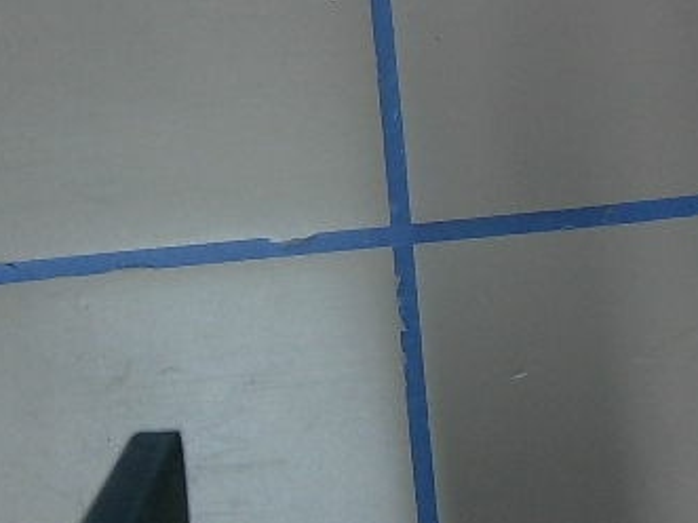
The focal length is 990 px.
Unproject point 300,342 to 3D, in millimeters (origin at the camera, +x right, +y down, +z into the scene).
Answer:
(-23, 39, 481)

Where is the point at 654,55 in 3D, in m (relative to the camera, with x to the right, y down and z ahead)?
(0.146, -0.098, 0.458)

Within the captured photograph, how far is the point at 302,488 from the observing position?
1.602 feet

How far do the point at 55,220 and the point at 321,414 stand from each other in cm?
15.8

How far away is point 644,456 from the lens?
0.477 m

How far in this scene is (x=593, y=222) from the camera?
18.40 inches

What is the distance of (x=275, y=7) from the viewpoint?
0.467 m

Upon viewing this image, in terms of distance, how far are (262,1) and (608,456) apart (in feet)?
0.904

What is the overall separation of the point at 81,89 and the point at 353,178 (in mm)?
136

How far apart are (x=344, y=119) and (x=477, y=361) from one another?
0.133 m

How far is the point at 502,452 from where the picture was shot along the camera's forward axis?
481mm

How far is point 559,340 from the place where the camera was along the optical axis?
0.474 m

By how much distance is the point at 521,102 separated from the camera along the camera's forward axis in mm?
464

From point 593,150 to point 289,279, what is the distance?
0.158 m

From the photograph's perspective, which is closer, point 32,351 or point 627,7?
point 627,7

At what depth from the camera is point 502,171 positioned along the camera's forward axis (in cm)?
46.8

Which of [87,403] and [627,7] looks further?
[87,403]

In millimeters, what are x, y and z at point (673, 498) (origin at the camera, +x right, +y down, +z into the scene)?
(158, 116, 478)

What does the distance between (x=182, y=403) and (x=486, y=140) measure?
19.4 centimetres

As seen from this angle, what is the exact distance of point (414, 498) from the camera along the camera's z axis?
0.485m
